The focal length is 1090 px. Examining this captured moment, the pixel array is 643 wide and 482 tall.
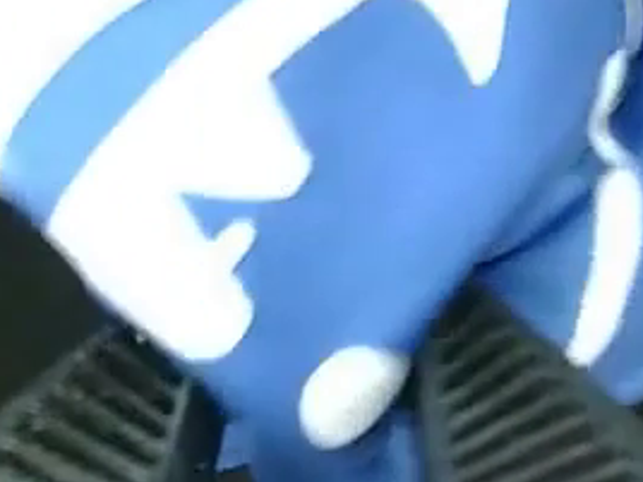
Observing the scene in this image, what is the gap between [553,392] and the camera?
0.10 meters

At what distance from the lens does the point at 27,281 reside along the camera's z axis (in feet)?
0.91

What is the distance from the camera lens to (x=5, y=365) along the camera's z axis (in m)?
0.28

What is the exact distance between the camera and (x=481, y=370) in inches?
4.25

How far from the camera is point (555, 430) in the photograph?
99mm

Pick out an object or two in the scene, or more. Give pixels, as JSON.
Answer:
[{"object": "crumpled blue shirt", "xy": [351, 29]}]

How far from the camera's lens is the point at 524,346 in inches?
4.34

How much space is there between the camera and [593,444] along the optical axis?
0.10 m
